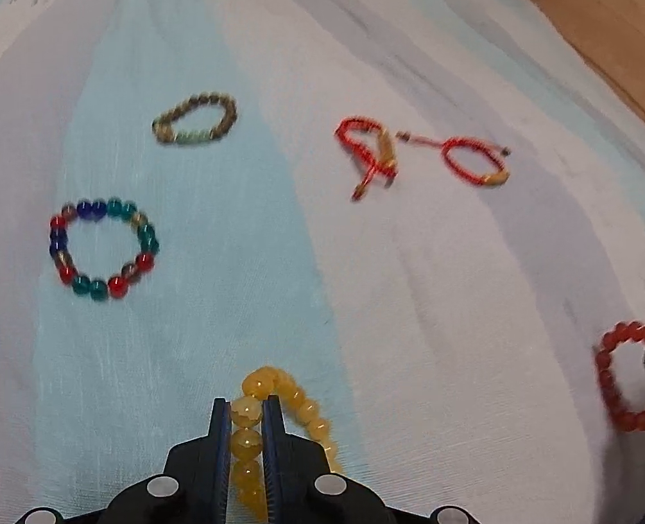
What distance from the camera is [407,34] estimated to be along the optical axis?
0.543 m

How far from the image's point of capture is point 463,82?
0.453 m

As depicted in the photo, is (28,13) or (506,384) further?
(28,13)

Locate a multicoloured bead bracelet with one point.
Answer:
(104,248)

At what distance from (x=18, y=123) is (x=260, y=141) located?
0.204m

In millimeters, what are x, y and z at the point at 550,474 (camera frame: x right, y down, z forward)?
(134, 108, 170)

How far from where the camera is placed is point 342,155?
0.880 ft

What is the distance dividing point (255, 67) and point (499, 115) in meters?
0.277

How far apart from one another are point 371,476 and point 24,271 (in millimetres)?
200

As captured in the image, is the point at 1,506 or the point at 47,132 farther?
the point at 47,132

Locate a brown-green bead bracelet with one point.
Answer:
[195, 119]

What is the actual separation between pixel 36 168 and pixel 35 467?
194 millimetres

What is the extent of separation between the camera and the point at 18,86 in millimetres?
281

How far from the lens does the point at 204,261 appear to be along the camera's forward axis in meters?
0.194

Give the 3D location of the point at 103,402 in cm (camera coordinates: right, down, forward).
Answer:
(-9.1, 5.8, 14.0)

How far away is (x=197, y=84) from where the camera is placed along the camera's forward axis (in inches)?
12.06

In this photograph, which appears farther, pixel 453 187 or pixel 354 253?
pixel 453 187

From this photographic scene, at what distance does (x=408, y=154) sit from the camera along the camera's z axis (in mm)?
291

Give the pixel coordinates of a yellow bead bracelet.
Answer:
(300, 404)

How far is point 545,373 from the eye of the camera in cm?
20.8
